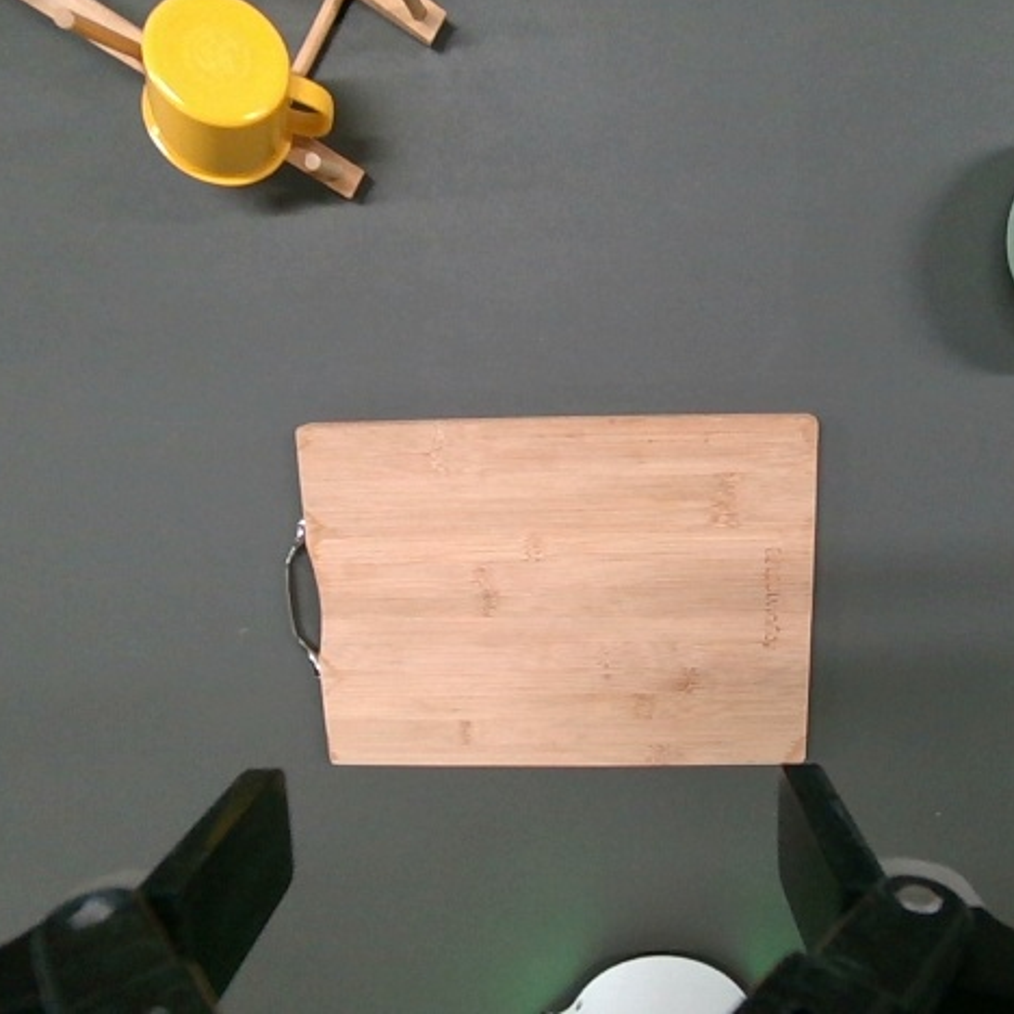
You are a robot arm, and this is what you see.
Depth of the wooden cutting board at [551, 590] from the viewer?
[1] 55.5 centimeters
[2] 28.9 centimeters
[1]
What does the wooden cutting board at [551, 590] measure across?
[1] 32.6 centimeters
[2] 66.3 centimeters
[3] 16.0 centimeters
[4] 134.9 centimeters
[1]
